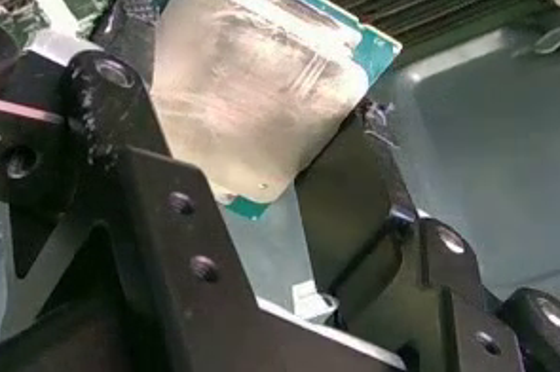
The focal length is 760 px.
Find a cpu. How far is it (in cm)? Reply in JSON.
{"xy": [276, 67], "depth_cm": 14.1}
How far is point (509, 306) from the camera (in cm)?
11.2
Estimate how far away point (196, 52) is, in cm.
14.0
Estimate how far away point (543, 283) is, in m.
0.219
